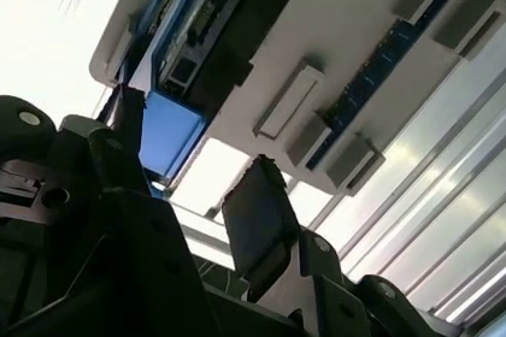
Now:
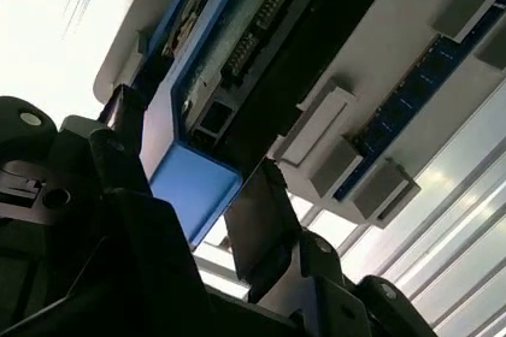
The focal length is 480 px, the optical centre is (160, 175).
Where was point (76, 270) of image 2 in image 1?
on the gripper
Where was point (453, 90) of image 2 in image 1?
[414, 70]
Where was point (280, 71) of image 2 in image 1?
[233, 32]
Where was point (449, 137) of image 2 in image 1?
[413, 114]
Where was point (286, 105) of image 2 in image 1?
[243, 62]
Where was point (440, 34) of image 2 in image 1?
[399, 18]
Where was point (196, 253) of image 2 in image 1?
[184, 222]
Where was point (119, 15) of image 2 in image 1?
[112, 1]
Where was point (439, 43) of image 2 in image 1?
[398, 26]
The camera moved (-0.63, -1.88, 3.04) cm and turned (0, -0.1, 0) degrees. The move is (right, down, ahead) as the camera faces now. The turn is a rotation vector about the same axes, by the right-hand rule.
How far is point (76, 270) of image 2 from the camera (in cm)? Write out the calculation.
Match in image 1: it moves with the camera, so can't triangulate
Depth ≈ 9.6 cm
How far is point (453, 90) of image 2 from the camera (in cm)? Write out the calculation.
Match in image 1: (414, 70)
Lens distortion: small
Without the rotation = (414, 70) rotated by (0, 0.1, 0) degrees = (415, 70)
Disparity in x = 415 - 453 = -38 px
Pixels from centre = 415 - 160 = 255 px
Depth = (focal length * move right - pixels from centre * move ahead) / disparity = (480 * (-0.63) - 255 * 3.04) / (-38) = (-302.4 - 775.2) / (-38) = -1077.6 / (-38) = 28.4 cm
